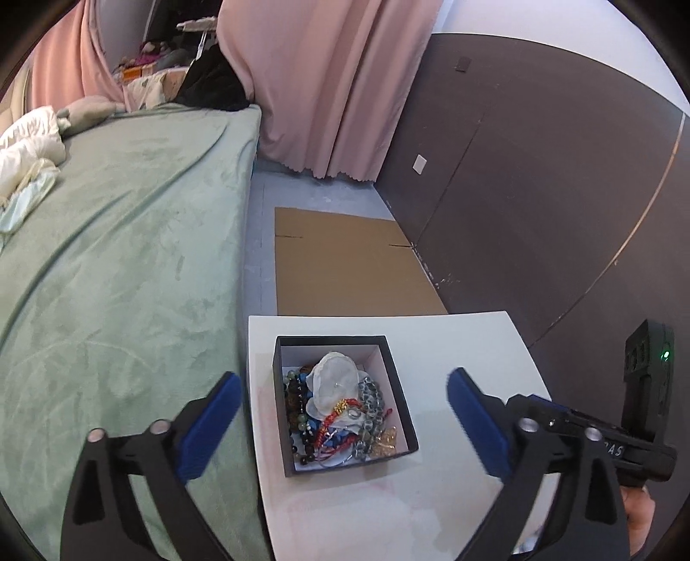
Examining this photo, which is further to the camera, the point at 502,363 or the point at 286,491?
the point at 502,363

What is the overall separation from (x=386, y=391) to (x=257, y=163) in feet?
5.270

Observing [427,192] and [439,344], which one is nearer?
[439,344]

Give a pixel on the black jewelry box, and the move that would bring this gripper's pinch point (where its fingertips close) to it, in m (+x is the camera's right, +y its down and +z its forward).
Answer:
(399, 389), offset (0.049, 0.048, 0.091)

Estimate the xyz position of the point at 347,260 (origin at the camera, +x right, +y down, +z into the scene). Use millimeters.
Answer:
(11, -147, 1127)

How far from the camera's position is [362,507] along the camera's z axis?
0.613ft

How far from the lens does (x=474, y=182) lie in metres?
0.904

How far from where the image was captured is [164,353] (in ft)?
0.754

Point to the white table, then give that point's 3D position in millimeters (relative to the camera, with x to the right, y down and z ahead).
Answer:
(453, 345), at (156, 72, 355)

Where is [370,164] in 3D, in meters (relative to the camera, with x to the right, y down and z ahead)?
(0.165, -0.835, 1.540)

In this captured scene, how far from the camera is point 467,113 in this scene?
870mm

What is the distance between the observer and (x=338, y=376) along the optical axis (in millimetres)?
231

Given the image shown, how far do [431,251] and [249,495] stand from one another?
3.912 feet

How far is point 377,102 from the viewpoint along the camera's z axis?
1.205 meters

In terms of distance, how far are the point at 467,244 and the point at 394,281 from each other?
34.7 centimetres

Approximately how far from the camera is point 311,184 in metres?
1.534

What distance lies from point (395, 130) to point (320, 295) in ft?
3.983

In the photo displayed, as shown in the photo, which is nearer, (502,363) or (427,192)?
(502,363)

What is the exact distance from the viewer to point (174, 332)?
25.0 cm
